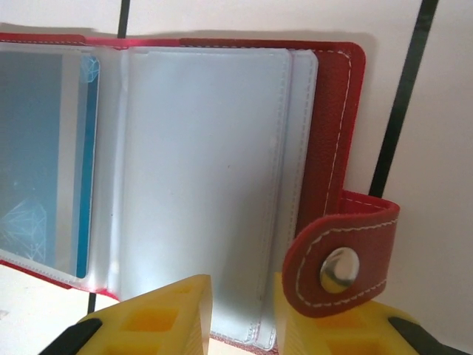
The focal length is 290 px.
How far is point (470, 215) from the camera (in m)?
0.079
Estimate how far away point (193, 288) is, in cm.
7.9
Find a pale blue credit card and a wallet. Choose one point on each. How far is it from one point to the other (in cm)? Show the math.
Pale blue credit card: pixel (48, 90), depth ≈ 11.2 cm
Wallet: pixel (163, 162), depth ≈ 10.1 cm
Difference in the image plane ≈ 5.6 cm
Depth difference = 11.2 - 10.1 = 1.1 cm
Straight-line distance = √(difference in the image plane² + depth difference²) = √(5.6² + 1.1²) = 5.7 cm
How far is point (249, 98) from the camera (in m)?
0.089
